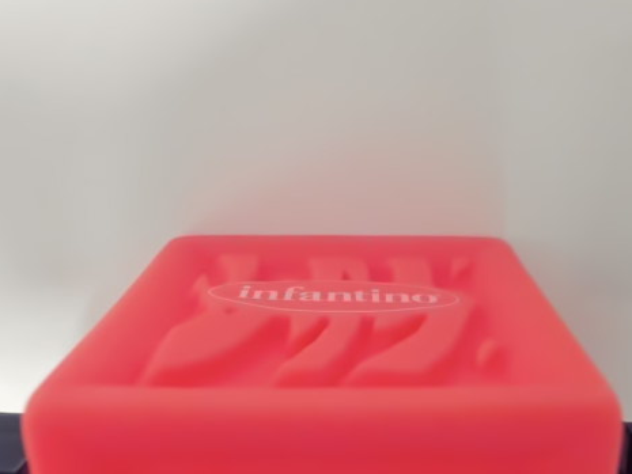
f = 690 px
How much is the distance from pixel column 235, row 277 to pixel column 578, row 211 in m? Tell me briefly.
Looks like 0.054m.
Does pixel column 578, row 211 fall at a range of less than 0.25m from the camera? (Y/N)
Y
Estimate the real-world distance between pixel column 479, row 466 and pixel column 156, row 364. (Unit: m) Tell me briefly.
approx 0.034m
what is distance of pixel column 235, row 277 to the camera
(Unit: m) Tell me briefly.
It's 0.095m away.
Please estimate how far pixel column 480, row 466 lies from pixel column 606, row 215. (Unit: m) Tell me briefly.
They're about 0.056m apart.
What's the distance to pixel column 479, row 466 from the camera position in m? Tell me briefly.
It's roughly 0.065m from the lens.
